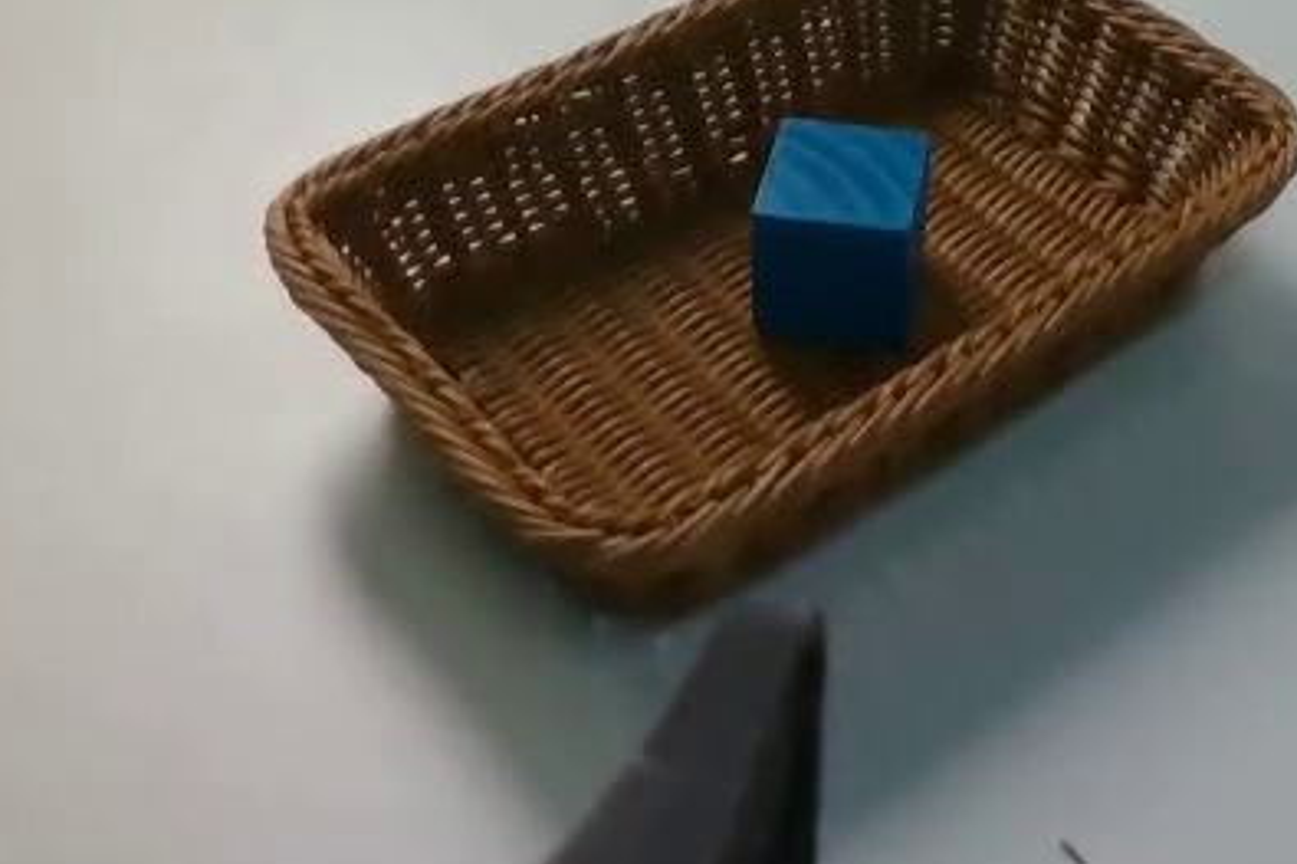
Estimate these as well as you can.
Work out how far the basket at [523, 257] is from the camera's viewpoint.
Estimated at 67.0 cm.
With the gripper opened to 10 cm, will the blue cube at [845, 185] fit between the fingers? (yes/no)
yes
